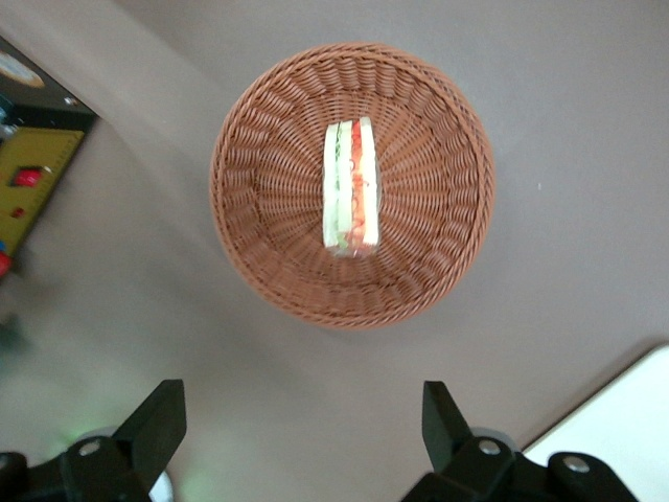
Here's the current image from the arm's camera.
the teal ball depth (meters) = no teal ball in view
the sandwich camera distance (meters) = 0.373
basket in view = YES
